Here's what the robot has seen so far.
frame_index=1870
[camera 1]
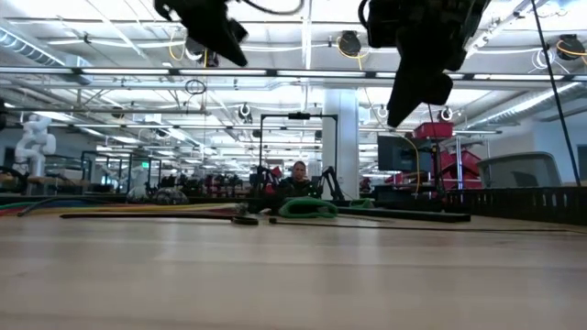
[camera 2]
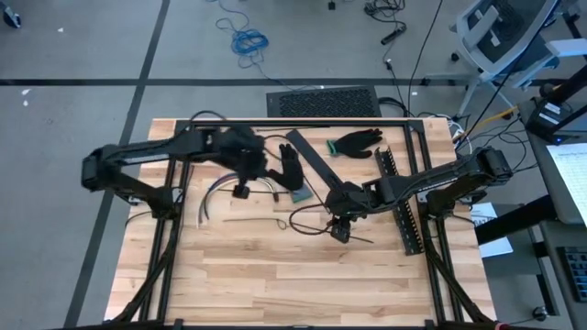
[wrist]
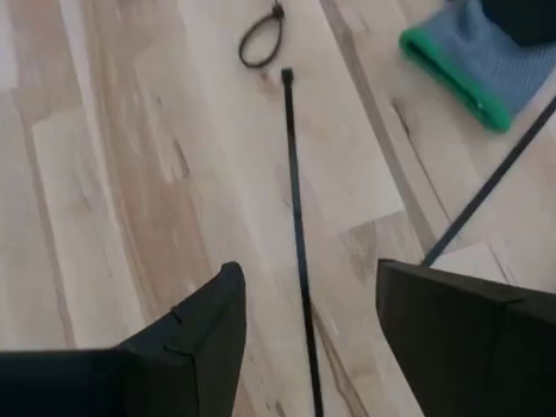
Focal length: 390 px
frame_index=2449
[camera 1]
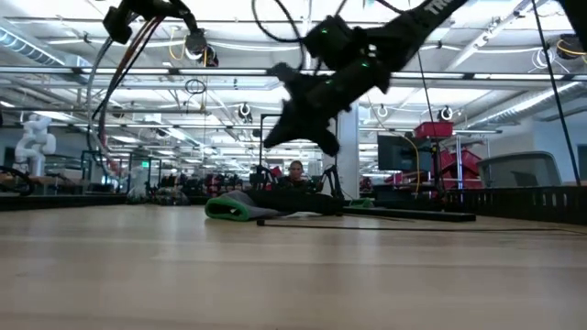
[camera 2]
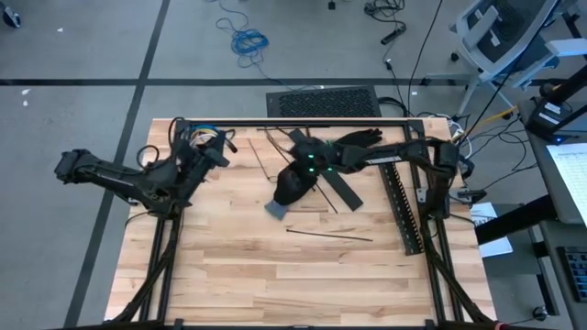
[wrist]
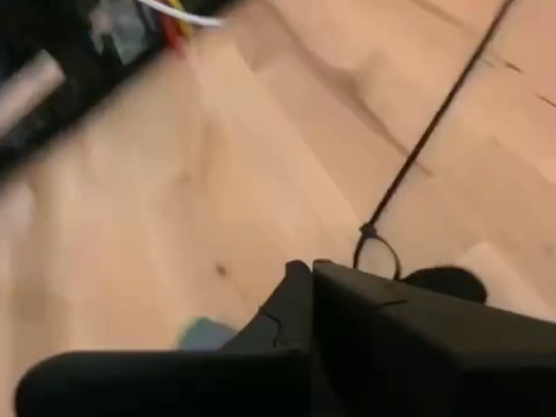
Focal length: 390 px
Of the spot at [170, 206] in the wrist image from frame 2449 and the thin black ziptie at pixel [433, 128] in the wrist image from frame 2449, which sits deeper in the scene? spot at [170, 206] in the wrist image from frame 2449
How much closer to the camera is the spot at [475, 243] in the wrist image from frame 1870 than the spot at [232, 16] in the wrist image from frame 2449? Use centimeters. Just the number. 14.9
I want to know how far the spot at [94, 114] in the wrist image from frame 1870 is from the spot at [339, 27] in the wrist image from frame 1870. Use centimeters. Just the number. 17.7
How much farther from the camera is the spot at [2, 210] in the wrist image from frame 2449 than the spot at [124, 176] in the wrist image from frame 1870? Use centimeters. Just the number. 13.4
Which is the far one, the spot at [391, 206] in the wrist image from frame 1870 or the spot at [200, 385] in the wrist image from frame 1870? spot at [391, 206] in the wrist image from frame 1870
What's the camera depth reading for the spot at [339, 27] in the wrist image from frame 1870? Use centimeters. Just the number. 24.6
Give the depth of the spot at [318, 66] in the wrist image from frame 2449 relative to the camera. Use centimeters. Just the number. 28.5
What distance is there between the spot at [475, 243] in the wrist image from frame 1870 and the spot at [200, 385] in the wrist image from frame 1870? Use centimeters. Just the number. 19.4
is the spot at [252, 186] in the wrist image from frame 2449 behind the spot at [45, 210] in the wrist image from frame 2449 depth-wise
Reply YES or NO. NO
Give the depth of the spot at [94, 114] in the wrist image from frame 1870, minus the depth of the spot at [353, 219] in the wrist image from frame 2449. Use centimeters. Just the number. 4.6
